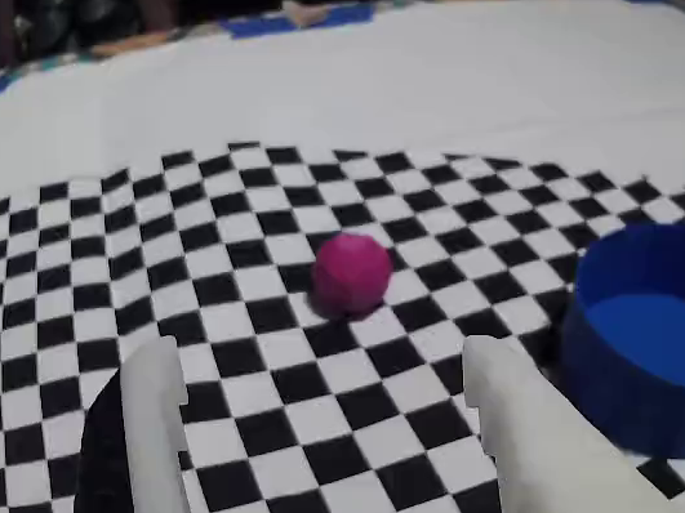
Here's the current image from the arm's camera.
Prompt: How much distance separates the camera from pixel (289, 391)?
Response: Approximately 271 millimetres.

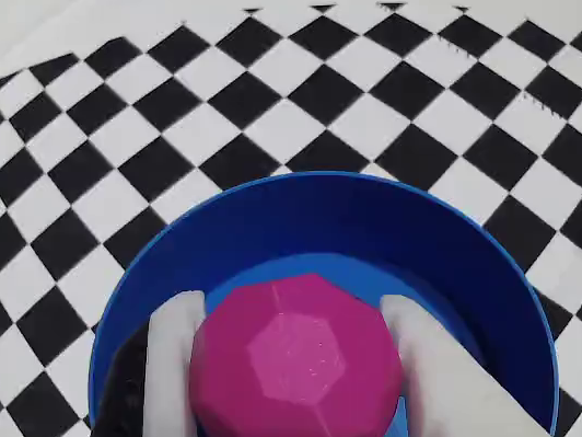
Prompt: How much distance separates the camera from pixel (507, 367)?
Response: Approximately 140 millimetres.

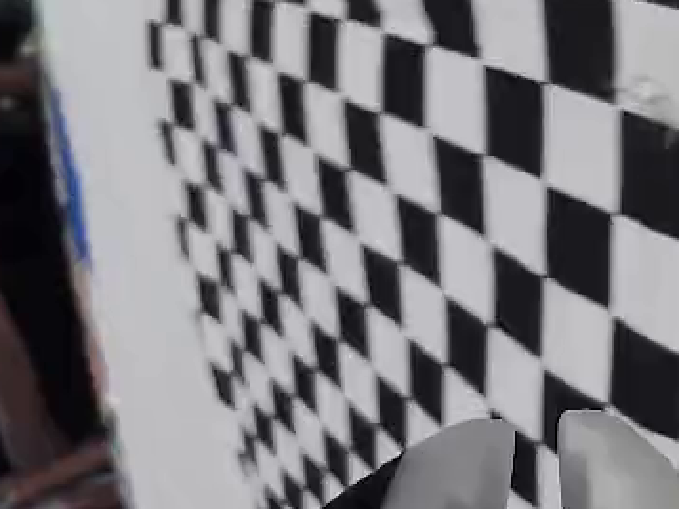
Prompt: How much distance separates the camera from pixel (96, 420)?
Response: Approximately 860 millimetres.

